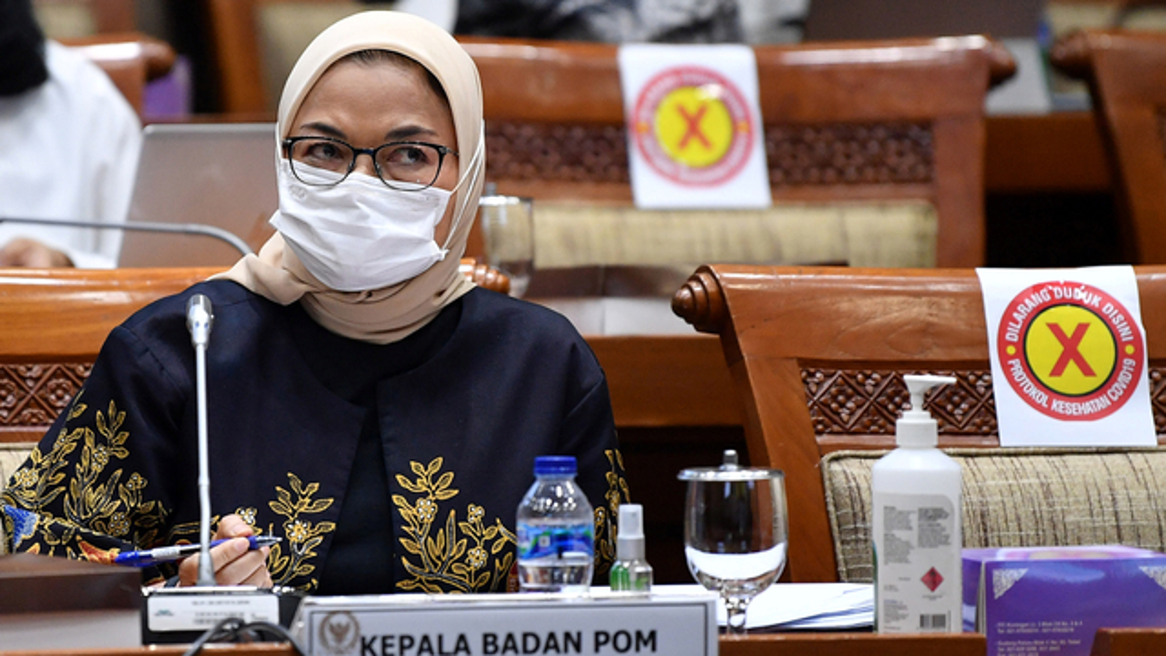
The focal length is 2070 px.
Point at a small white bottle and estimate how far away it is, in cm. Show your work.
Pixel: (917, 525)
Edge pixels: (917, 376), (917, 631)
Apparent span = 631 − 376 = 255 px
Actual span ≈ 18.6 cm
Depth = focal length × actual span / apparent span = 2070 × 18.6 / 255 = 151.0 cm
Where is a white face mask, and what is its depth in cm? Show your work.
Pixel: (359, 228)
Edge pixels: (276, 214), (447, 250)
Apparent span = √((447 − 276)² + (250 − 214)²) = 175 px
Actual span ≈ 16.0 cm
Depth = focal length × actual span / apparent span = 2070 × 16.0 / 175 = 189.3 cm
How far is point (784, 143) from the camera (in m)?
2.789
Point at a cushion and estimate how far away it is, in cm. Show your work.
Pixel: (735, 234)
Edge pixels: (534, 237), (935, 234)
Apparent span = √((935 − 534)² + (237 − 234)²) = 401 px
Actual span ≈ 52.5 cm
Depth = focal length × actual span / apparent span = 2070 × 52.5 / 401 = 271.0 cm
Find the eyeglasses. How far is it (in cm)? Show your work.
Pixel: (383, 159)
Edge pixels: (288, 157), (456, 153)
Apparent span = √((456 − 288)² + (157 − 153)²) = 168 px
Actual span ≈ 15.4 cm
Depth = focal length × actual span / apparent span = 2070 × 15.4 / 168 = 189.8 cm
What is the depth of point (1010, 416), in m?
1.955
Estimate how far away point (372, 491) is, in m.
1.885
